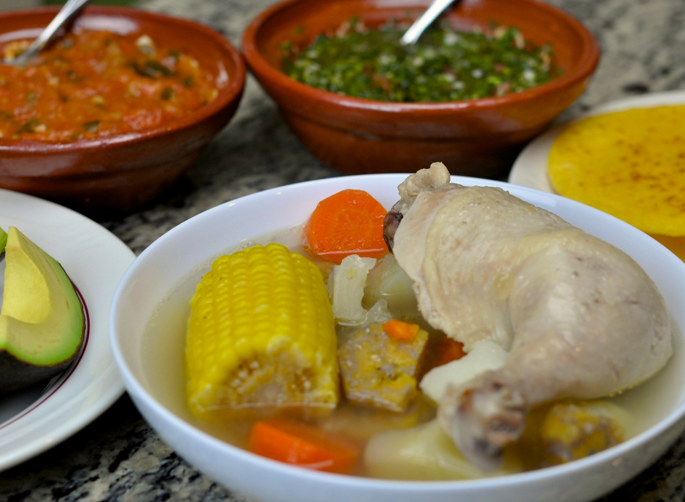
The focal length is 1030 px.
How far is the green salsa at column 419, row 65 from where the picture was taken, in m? around 0.548 meters
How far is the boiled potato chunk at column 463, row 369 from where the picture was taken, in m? around 0.318 meters
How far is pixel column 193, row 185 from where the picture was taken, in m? around 0.519 meters
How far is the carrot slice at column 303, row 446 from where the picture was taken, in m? around 0.313 meters
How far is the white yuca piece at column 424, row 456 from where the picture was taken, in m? around 0.303 meters
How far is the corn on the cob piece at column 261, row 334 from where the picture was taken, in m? around 0.318 meters
